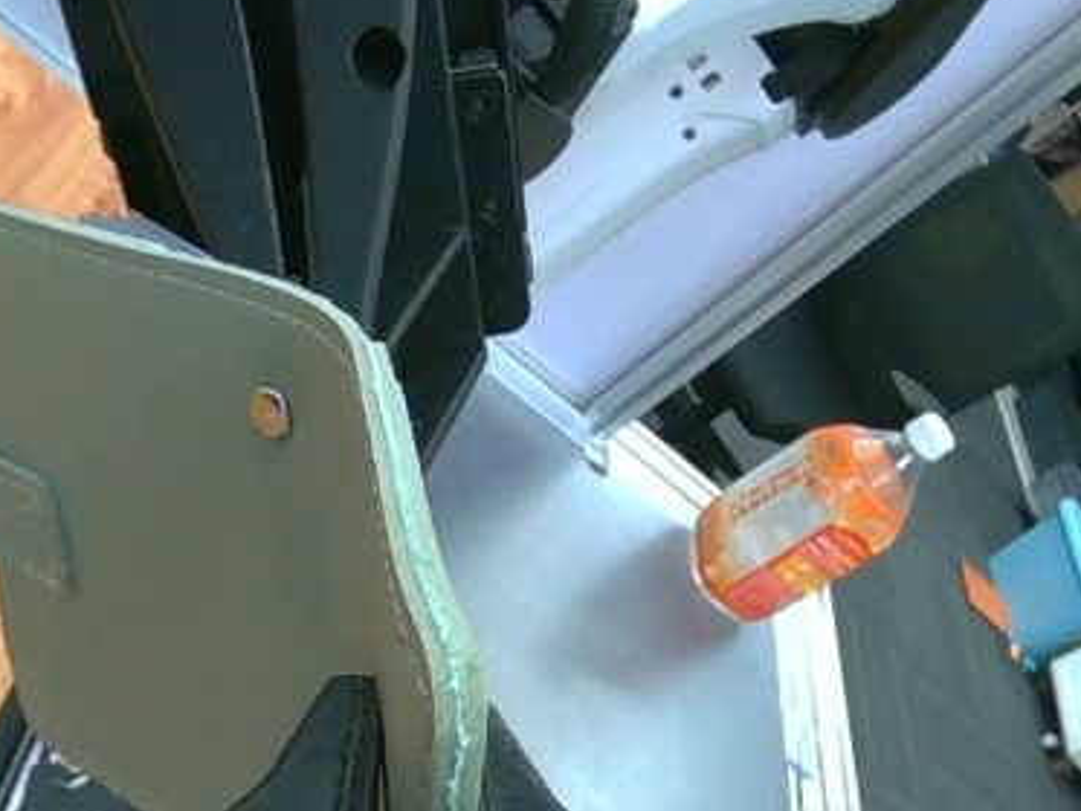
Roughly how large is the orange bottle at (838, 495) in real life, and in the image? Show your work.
Actual span ≈ 20.5 cm
Edges: (701, 588), (945, 425)
Span in pixels = √((945 - 701)² + (588 - 425)²) = 293 px
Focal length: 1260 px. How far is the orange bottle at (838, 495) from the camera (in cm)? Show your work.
Distance = focal length × actual span / span in pixels = 1260 × 20.5 / 293 = 88.2 cm
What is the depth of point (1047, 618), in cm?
381.2
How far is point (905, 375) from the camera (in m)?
2.267
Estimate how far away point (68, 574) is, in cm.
18.1
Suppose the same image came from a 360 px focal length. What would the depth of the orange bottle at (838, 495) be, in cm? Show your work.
Distance = focal length × actual span / span in pixels = 360 × 20.5 / 293 = 25.2 cm
